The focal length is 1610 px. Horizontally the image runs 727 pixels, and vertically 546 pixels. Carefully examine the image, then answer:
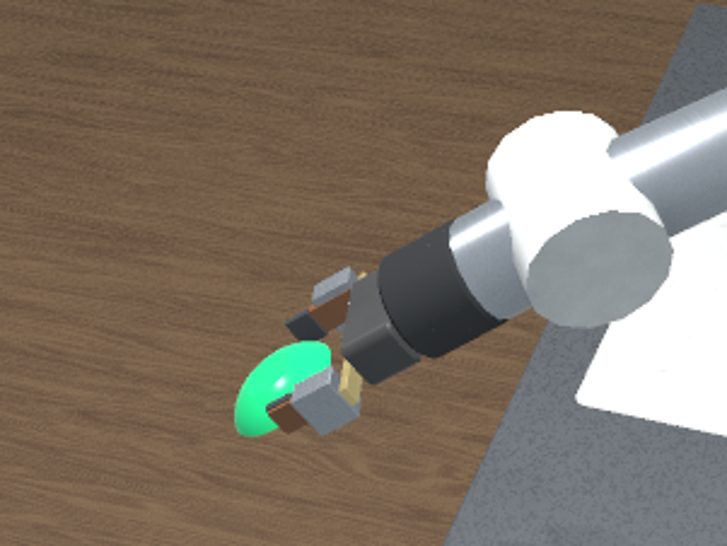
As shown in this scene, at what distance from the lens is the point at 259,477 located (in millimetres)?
2276

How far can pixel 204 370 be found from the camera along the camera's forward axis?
8.022 ft

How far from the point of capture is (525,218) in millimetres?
939

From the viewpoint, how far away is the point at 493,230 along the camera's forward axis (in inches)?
37.93

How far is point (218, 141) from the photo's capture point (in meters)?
2.84
